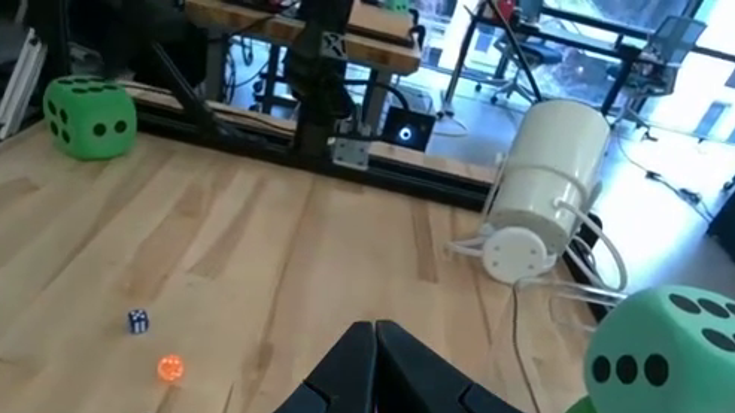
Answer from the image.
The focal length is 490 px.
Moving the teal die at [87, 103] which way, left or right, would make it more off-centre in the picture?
Left
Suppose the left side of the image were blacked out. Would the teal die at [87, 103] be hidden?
Yes
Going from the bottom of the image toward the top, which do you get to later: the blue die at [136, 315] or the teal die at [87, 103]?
The teal die
